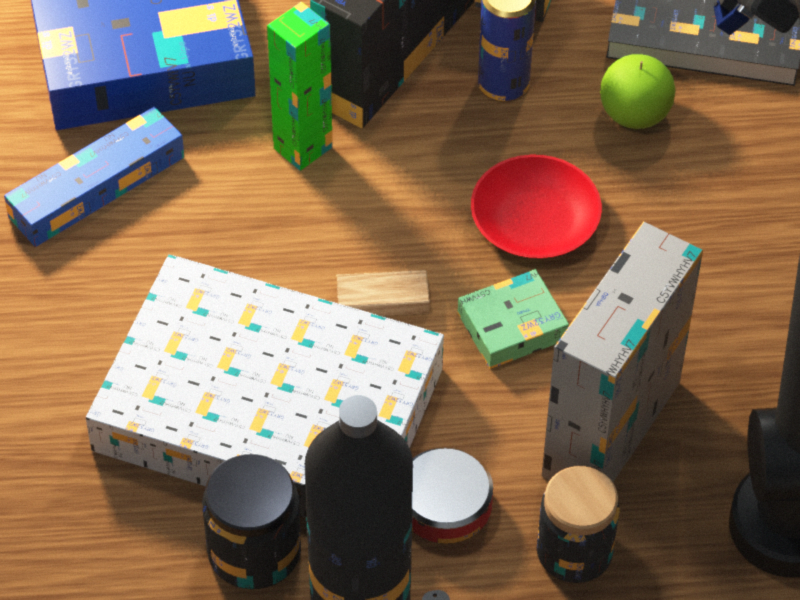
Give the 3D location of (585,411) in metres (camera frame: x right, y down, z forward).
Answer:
(0.160, 0.096, 2.161)

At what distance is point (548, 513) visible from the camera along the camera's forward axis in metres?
2.157

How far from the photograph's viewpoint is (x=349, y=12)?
240.7 centimetres

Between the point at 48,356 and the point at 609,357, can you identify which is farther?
the point at 48,356

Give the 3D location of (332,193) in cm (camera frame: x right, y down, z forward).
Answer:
(-6.7, -10.5, 247.4)

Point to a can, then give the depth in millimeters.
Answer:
(506, 48), 2474 millimeters

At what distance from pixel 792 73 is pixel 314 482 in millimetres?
813

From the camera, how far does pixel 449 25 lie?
8.509 feet

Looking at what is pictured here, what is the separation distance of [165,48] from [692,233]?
1.824 feet

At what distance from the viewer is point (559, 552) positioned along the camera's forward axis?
7.148ft

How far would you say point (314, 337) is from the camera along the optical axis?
7.555 feet

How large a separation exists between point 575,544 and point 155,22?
0.729 metres

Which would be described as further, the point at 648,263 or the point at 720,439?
the point at 720,439

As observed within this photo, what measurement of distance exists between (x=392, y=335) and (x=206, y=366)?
0.569ft

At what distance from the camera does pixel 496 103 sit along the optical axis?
8.343 feet

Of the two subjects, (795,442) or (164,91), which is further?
(164,91)

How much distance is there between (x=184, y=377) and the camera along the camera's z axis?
89.61 inches

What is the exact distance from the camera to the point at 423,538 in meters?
2.239
